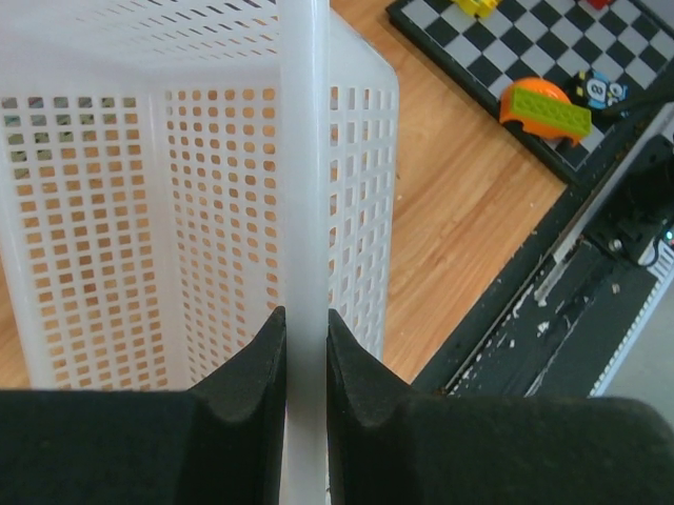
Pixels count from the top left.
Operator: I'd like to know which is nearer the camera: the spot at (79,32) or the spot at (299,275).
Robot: The spot at (299,275).
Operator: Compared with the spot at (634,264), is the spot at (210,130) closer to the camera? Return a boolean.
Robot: True
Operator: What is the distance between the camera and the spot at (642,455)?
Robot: 33 millimetres.
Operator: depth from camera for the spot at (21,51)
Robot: 197 millimetres.
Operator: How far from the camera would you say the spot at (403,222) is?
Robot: 506 millimetres.
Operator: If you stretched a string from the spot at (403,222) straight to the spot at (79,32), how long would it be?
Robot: 368 millimetres.
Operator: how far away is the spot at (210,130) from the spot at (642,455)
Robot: 246 millimetres.
